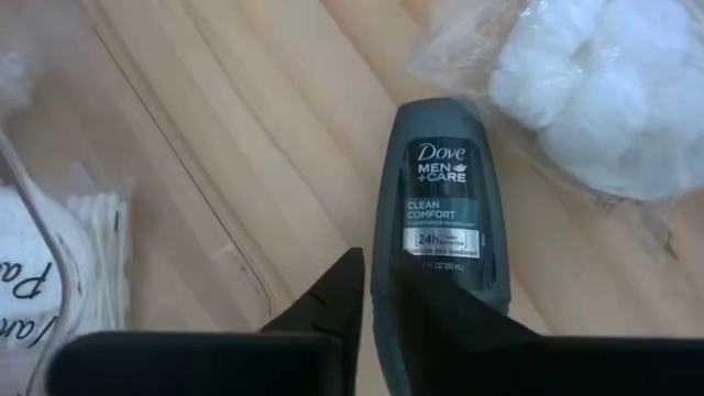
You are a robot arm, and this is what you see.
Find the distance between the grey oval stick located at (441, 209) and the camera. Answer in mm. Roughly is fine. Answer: 118 mm
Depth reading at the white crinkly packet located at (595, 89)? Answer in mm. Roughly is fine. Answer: 117 mm
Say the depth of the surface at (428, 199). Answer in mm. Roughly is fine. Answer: 120 mm
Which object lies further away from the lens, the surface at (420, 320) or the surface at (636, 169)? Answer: the surface at (636, 169)
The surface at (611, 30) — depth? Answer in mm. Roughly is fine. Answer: 119 mm
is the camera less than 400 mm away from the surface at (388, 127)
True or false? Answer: true
